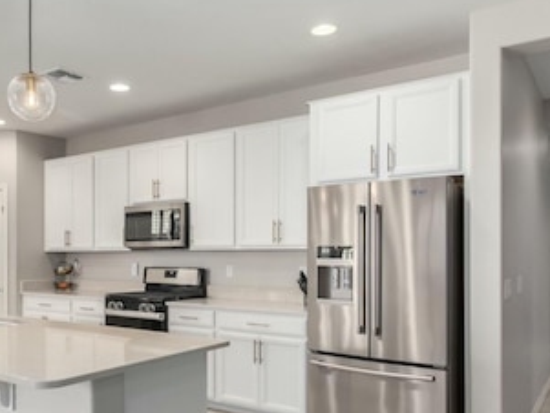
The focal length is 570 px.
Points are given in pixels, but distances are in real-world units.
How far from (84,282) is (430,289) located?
4.07 m

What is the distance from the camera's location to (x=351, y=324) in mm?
3647

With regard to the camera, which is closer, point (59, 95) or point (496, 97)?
point (496, 97)

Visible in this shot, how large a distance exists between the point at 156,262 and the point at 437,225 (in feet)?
9.99

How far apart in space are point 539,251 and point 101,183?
3985mm

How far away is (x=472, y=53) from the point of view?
3570 millimetres

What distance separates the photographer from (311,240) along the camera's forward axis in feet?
12.6

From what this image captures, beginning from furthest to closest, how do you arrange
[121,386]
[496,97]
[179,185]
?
[179,185], [496,97], [121,386]

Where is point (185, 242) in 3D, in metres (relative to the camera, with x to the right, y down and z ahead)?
(-0.82, 0.32, 5.05)

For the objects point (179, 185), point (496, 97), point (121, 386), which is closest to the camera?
point (121, 386)

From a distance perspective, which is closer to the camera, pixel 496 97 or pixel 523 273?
pixel 496 97

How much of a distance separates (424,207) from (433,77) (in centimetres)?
99

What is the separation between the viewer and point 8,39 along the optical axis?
3455 millimetres

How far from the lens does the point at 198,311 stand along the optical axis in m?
4.49

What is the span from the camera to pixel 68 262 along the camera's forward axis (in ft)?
20.6

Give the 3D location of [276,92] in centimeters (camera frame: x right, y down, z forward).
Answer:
(-1, -96, 501)

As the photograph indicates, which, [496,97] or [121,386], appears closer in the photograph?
[121,386]

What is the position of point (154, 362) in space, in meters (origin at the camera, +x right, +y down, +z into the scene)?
(-0.47, 0.61, 2.15)

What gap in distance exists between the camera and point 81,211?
5.77 meters

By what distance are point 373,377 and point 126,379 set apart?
1.90m

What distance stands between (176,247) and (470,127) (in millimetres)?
2685

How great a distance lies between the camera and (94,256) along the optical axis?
6.10 meters

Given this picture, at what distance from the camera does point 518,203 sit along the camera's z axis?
401 cm
